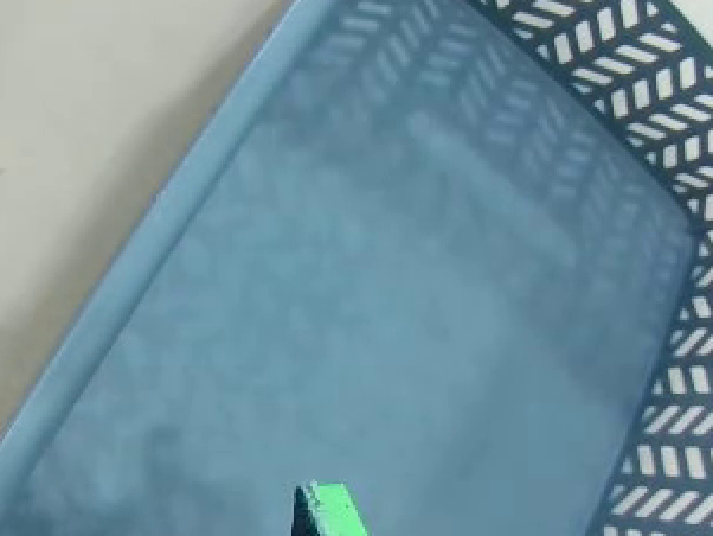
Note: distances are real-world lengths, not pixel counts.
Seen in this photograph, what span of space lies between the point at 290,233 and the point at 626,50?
5.66 inches

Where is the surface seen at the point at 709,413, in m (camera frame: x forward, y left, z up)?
(0.303, -0.134, -0.052)

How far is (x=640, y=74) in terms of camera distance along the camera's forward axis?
31.0 centimetres

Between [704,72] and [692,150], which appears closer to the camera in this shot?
[704,72]

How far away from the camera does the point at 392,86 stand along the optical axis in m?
0.298

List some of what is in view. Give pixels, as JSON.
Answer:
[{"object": "matching dark grey lattice basket", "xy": [178, 243]}]

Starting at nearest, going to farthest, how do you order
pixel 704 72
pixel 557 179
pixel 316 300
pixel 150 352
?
pixel 150 352 → pixel 316 300 → pixel 704 72 → pixel 557 179

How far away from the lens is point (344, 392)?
272 millimetres

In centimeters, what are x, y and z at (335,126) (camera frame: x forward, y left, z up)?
(28.5, 0.6, 4.7)

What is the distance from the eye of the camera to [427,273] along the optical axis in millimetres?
293

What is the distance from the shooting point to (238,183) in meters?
0.265

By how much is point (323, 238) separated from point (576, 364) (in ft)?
0.371

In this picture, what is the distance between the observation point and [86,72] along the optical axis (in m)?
0.251

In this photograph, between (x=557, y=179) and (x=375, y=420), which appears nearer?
(x=375, y=420)

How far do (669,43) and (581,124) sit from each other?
2.24 inches

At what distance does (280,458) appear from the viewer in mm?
258

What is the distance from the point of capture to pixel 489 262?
30.6 cm

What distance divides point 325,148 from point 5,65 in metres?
0.106
